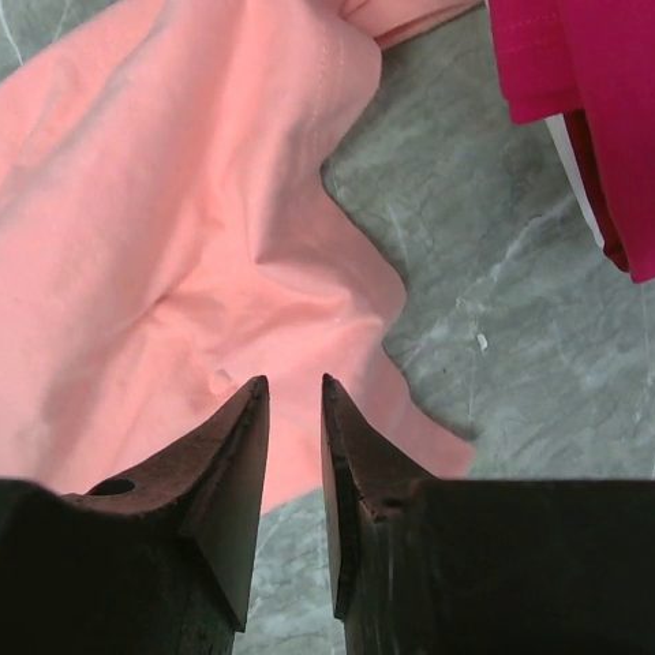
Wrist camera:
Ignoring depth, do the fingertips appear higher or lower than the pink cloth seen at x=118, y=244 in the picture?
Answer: lower
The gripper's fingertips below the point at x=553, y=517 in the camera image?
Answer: no
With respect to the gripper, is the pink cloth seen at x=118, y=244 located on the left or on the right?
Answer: left
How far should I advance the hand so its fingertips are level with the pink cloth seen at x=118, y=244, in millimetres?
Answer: 81 millimeters
